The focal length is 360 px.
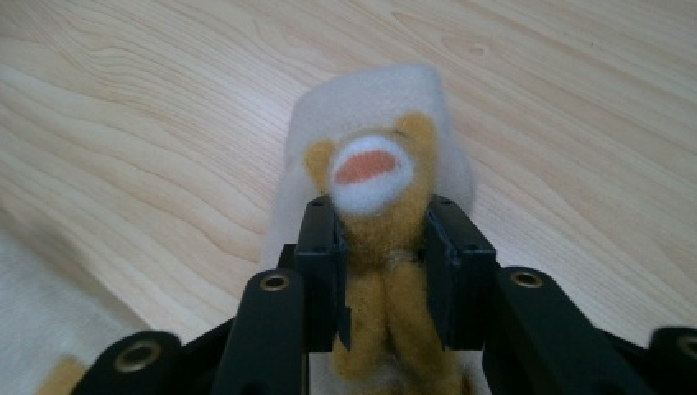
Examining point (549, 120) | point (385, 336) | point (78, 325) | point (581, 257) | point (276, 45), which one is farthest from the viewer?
point (276, 45)

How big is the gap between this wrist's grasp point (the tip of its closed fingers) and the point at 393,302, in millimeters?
35

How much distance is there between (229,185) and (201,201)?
1.6 centimetres

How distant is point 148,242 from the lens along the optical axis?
0.173 m

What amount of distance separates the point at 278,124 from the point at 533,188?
5.65 inches

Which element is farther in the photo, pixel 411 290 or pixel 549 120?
pixel 549 120

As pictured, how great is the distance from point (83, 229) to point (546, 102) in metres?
0.262

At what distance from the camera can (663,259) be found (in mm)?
175

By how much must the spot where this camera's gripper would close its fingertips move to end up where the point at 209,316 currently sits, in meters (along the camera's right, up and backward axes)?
(-0.071, -0.047, -0.048)

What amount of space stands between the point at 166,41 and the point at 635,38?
30.5cm

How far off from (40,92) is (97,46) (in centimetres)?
4.4

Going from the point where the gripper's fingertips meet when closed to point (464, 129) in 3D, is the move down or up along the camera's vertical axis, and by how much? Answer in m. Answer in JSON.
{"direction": "up", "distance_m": 0.045}

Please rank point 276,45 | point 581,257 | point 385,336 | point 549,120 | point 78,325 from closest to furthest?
point 385,336
point 78,325
point 581,257
point 549,120
point 276,45

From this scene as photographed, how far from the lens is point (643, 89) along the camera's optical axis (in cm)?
21.6

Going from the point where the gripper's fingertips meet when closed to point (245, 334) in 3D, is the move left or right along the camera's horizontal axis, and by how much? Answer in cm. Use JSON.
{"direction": "left", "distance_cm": 2.4}

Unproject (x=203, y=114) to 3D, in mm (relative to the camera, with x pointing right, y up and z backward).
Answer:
(-83, 48, -205)

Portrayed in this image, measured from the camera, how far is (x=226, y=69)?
219 mm

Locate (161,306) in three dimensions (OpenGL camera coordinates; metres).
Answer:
(-0.084, -0.050, -0.161)

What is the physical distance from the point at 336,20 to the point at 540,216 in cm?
17.5

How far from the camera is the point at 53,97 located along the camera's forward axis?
0.684 feet

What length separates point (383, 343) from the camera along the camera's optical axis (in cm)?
8.3

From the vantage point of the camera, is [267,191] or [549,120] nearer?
[267,191]

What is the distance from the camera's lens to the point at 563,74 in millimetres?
220

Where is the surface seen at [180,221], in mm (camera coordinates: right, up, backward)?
(-84, -12, -178)

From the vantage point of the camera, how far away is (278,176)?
0.622 ft

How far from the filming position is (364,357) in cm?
8.2

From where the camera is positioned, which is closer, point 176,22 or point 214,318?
point 214,318
